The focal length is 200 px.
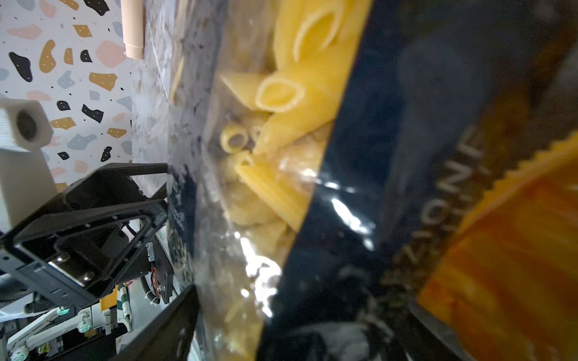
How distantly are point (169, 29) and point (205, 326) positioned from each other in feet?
1.190

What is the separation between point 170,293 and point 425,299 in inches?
15.86

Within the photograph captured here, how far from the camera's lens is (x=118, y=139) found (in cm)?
56.7

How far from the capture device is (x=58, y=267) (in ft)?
0.452

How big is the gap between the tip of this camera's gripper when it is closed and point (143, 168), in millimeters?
198

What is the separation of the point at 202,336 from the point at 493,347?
9.6 cm

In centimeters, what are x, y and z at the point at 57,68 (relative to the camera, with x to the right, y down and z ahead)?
(-51.3, -23.5, 45.8)

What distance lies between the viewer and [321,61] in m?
0.040

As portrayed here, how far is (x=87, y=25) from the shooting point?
1.535ft

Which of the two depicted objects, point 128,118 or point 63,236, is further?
point 128,118

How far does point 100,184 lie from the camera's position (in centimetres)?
20.4

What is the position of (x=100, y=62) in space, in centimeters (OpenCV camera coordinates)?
(-45.3, -27.0, 50.0)

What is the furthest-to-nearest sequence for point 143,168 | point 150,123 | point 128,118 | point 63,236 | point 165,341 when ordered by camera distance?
point 128,118 → point 150,123 → point 143,168 → point 63,236 → point 165,341

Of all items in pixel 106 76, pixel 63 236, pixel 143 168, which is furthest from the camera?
pixel 106 76

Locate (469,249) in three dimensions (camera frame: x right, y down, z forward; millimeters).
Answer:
(51, 18, 56)

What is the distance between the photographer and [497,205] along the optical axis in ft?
0.168

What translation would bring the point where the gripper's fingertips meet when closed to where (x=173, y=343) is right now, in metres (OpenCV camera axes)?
(-0.039, 0.005, -0.021)

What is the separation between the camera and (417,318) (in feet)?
0.223

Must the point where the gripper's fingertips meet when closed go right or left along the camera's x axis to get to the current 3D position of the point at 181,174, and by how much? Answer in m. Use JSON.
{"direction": "left", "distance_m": 0.039}

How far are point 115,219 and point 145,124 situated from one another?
0.344 m

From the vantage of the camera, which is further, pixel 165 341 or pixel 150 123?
pixel 150 123

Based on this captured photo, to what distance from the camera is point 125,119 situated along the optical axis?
0.564 m

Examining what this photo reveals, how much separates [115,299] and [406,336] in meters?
1.075

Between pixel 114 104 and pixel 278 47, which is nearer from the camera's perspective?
pixel 278 47

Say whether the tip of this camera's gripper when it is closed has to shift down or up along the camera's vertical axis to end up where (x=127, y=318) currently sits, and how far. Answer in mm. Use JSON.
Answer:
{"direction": "down", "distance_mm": 404}

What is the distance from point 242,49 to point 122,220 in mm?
159

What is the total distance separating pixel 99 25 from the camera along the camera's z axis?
1.574 ft
